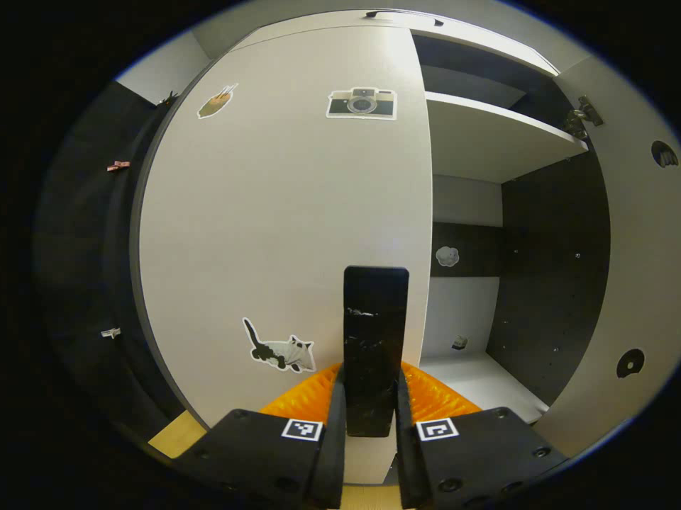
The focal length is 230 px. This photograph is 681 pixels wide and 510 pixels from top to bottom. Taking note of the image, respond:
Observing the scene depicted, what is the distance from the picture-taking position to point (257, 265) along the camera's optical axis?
14.8 centimetres

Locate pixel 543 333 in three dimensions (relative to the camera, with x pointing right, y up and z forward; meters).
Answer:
(0.334, -0.151, 0.243)

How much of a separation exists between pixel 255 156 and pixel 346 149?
0.219 feet

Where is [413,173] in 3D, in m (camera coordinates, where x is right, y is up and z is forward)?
(0.045, 0.060, 0.132)

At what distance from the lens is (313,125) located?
138 mm

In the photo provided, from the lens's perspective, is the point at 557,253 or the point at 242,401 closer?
the point at 242,401

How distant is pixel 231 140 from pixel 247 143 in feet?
0.059

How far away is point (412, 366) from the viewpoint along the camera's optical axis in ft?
0.394

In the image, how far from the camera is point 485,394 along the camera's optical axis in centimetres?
24.8

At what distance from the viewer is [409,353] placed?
0.138m

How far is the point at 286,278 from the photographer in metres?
0.146

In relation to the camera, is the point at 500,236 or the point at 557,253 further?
the point at 500,236

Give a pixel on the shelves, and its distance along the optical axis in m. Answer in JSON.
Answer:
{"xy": [484, 134], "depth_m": 0.218}

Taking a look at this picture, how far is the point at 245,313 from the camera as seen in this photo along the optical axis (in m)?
0.152

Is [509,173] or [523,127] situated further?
[509,173]

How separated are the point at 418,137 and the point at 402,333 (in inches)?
5.57

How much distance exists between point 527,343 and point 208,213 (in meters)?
0.509

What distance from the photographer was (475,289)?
1.430 feet
